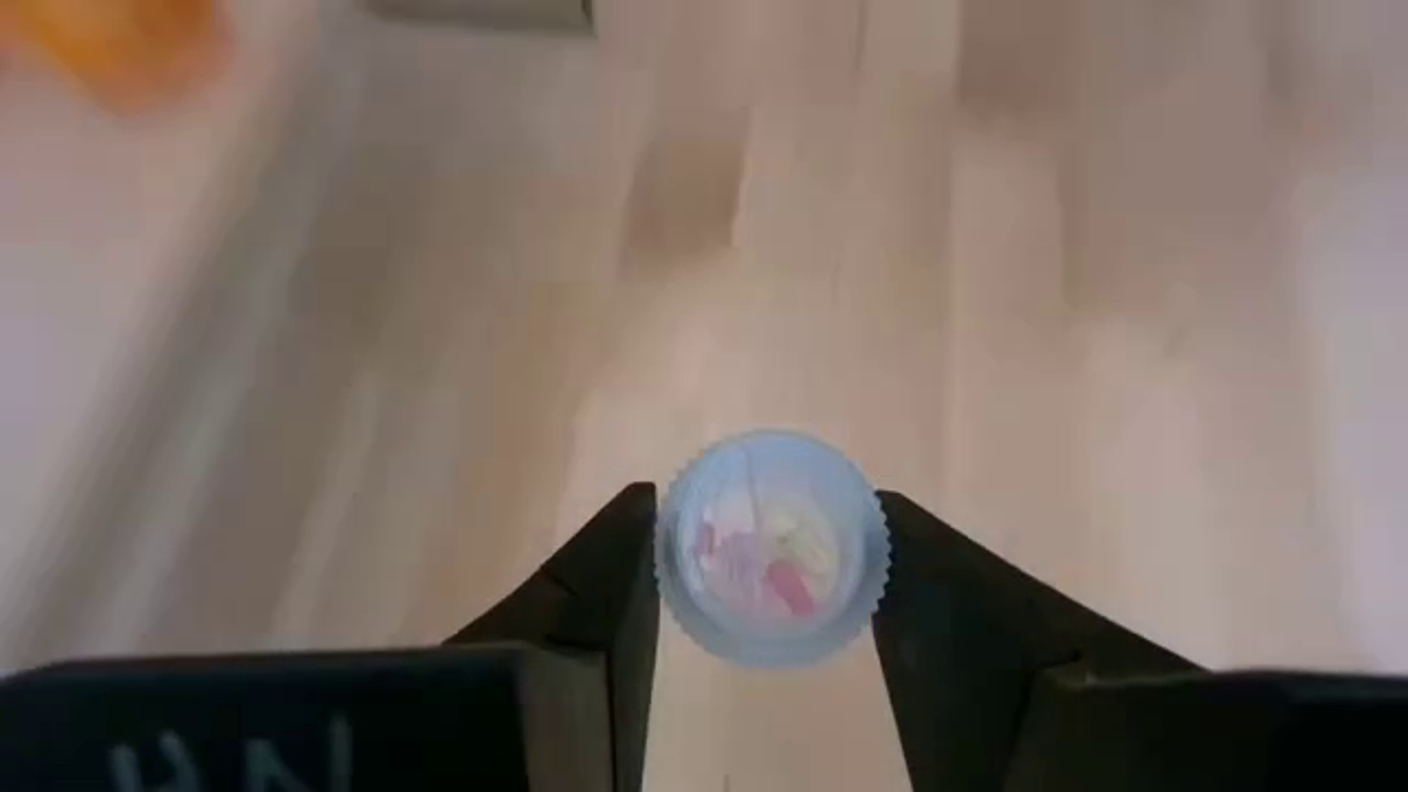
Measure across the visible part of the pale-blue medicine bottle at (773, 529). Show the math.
Real span ≈ 2.9 cm
Edges: (773, 432), (773, 667)
Apparent span = 667 - 432 = 235 px
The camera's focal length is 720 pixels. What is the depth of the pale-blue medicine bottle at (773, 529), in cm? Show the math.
Distance from the camera = focal length * real span / apparent span = 720 * 2.9 / 235 = 8.9 cm
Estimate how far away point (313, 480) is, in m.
0.270
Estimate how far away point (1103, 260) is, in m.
0.296
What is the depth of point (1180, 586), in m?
0.248
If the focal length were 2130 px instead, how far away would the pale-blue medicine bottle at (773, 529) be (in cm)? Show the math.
Distance from the camera = focal length * real span / apparent span = 2130 * 2.9 / 235 = 26.3 cm
